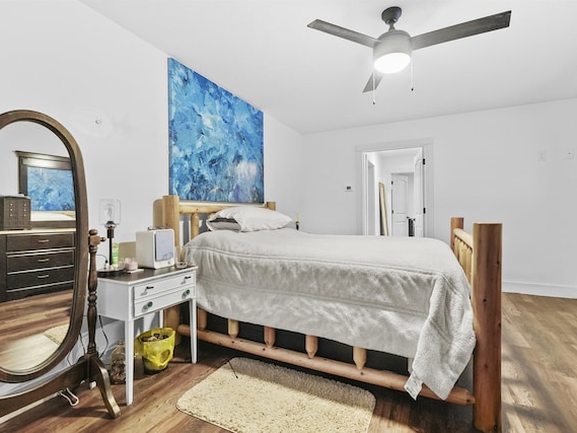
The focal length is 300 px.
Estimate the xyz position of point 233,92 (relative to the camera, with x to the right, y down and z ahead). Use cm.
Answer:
(-59, -133, 318)

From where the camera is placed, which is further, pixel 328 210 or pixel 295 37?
pixel 328 210

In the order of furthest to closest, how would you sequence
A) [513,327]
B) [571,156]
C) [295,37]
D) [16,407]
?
[571,156] → [513,327] → [295,37] → [16,407]

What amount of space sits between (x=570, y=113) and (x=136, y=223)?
4.86 metres

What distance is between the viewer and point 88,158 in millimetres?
1850

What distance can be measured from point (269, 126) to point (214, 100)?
1.15 m

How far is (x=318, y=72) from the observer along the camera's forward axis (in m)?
2.74

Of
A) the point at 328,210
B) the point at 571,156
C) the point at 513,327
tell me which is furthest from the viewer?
the point at 328,210

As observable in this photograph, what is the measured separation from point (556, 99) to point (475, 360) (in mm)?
3819

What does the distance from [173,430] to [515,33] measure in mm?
3301

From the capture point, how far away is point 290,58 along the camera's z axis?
8.15 ft

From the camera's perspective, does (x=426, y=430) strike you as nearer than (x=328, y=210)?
Yes

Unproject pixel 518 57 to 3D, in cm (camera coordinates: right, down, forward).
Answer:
(195, -135, 253)

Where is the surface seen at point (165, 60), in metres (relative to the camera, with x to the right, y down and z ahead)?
(-1.00, -1.27, 2.40)

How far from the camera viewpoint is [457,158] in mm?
4077

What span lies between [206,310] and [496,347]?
169 centimetres

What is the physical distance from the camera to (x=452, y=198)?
411 cm

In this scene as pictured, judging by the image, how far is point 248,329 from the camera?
2021 mm

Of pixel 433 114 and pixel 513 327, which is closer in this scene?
pixel 513 327

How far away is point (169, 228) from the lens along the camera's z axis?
2115 mm

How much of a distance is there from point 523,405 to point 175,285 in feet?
6.72

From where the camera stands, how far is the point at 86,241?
159 cm

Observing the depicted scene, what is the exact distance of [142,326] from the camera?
220cm
